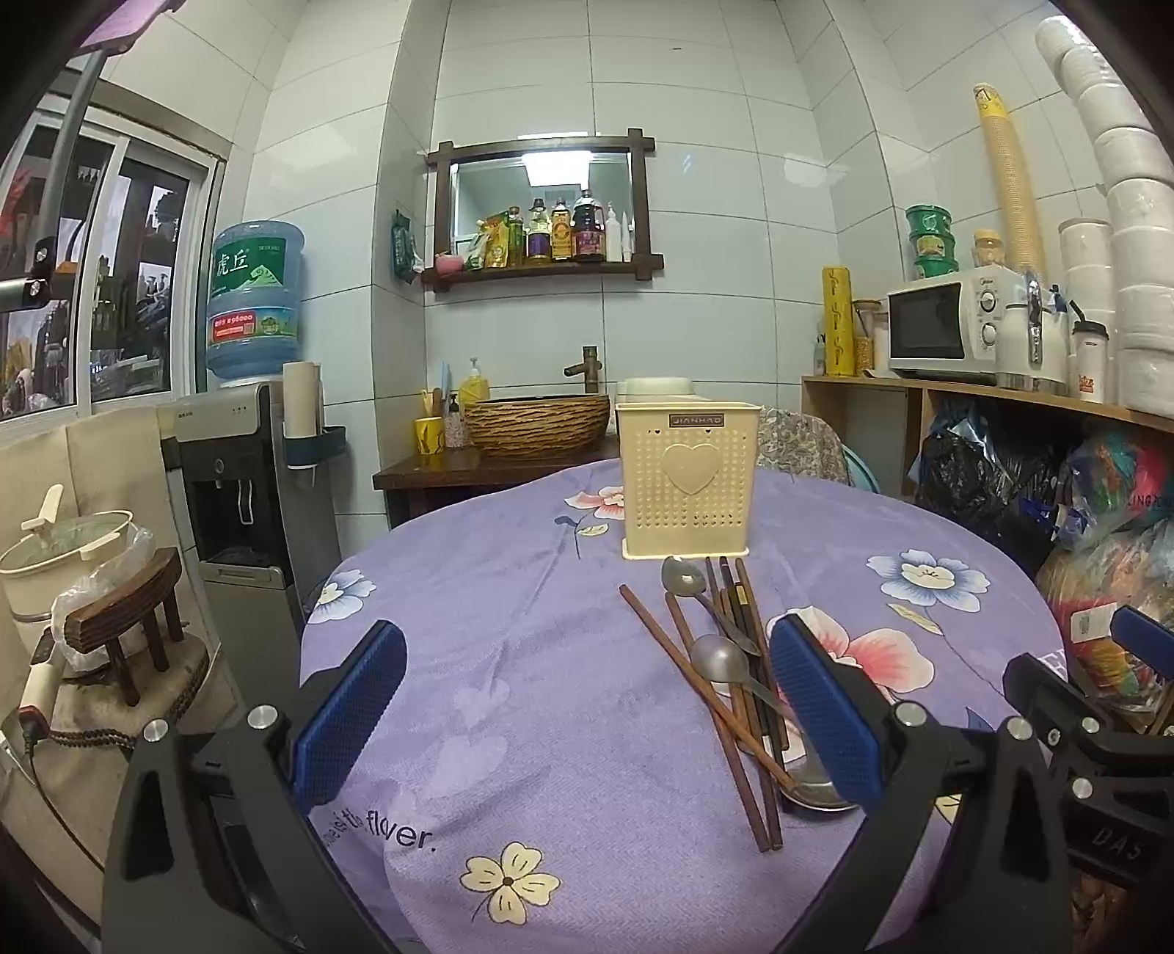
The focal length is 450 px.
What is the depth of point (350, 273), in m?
0.943
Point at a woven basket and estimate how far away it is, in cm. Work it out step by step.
Location: (515, 425)
Edges: (536, 397), (540, 456)
Span in pixels = √((540 − 536)² + (456 − 397)²) = 59 px
Physical span ≈ 13.8 cm
Depth = focal length × physical span / span in pixels = 450 × 13.8 / 59 = 105.3 cm
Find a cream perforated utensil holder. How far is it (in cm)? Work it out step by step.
Location: (687, 455)
Edges: (623, 481), (753, 476)
Span in pixels = √((753 − 623)² + (481 − 476)²) = 130 px
Physical span ≈ 13.0 cm
Depth = focal length × physical span / span in pixels = 450 × 13.0 / 130 = 45.0 cm
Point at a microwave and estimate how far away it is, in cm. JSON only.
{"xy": [943, 323], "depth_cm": 77.3}
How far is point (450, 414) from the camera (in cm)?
130.0
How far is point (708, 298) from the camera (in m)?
1.364
